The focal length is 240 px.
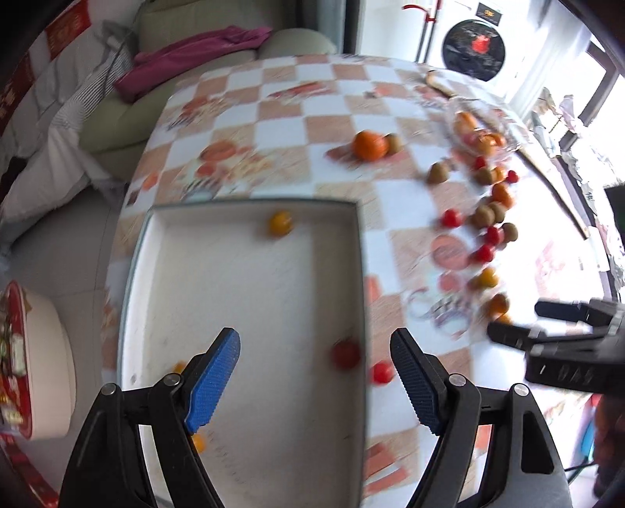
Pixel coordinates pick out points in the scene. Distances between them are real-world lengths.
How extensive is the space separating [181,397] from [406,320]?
18.4 cm

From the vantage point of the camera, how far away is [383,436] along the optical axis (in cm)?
16.3

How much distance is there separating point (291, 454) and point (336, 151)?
12.39 inches

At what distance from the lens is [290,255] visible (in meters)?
0.214

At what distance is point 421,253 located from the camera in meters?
0.220

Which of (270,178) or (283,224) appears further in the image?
(270,178)

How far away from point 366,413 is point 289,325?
9.3 cm

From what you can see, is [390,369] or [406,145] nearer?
[390,369]

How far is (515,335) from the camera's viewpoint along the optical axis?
111 mm

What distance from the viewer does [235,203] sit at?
0.203 metres

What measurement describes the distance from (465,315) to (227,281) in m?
0.227

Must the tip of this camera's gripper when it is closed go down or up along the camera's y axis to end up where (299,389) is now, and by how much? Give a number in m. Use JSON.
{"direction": "down", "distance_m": 0.063}

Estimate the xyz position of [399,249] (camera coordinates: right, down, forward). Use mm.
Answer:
(81, -16, 221)

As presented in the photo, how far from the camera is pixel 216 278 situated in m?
0.206

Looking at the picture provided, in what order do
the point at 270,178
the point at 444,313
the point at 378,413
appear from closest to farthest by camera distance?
the point at 378,413 → the point at 444,313 → the point at 270,178

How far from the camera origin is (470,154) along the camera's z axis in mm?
274

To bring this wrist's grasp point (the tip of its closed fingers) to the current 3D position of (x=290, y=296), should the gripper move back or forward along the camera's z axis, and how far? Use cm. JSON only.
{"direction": "forward", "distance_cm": 7.0}

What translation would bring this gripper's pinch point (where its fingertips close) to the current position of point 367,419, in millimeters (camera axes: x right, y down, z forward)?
(36, 68, 6)

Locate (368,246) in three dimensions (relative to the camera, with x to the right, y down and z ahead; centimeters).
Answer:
(5.0, -1.9, 22.2)

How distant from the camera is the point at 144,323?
0.189 meters

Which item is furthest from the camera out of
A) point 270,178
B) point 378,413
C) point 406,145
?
point 406,145

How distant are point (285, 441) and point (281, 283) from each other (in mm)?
136

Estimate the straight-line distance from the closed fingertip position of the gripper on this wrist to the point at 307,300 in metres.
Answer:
0.070

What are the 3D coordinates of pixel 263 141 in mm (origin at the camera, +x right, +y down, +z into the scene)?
(-64, -158, 270)

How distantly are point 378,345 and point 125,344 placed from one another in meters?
0.224

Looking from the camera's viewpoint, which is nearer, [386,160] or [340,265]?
[340,265]

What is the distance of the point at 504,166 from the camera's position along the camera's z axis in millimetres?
272
